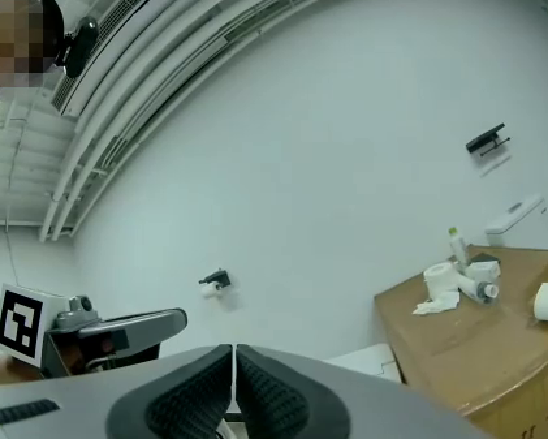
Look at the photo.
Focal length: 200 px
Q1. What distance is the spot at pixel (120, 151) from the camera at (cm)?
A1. The z-distance from the camera to the spot at pixel (120, 151) is 152.5 centimetres.

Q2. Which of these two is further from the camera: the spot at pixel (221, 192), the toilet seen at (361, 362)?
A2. Of the spot at pixel (221, 192) and the toilet seen at (361, 362), the one with the larger depth is the spot at pixel (221, 192).

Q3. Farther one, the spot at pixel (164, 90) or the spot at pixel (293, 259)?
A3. Of the spot at pixel (164, 90) and the spot at pixel (293, 259), the more distant from the viewpoint is the spot at pixel (164, 90).

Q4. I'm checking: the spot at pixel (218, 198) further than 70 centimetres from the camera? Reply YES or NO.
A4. YES

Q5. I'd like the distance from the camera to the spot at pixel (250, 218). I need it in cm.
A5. The distance from the camera to the spot at pixel (250, 218) is 115.0 centimetres.

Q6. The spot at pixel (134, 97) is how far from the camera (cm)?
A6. Looking through the camera, the spot at pixel (134, 97) is about 113.7 centimetres away.

